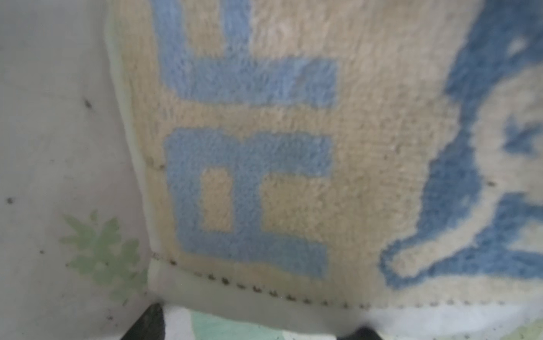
**Give me the range from the camera to the spot at (23,210). Report lengths in mm.**
72mm.

**I'm checking: the spot at (11,121) further than 100mm from the camera? Answer yes or no.**
No.

**what is distance of the spot at (333,161) to the camera
Report lengths in mm.**
62mm.

**what is distance of the spot at (499,215) to the camera
Report lengths in mm.**
63mm.

**How far does the camera sit from the spot at (125,155) in mm?**
77mm.

**Estimate, in the real 3D scene, the distance from the spot at (11,121) to the spot at (499,215). Report lengths in mm.**
126mm.

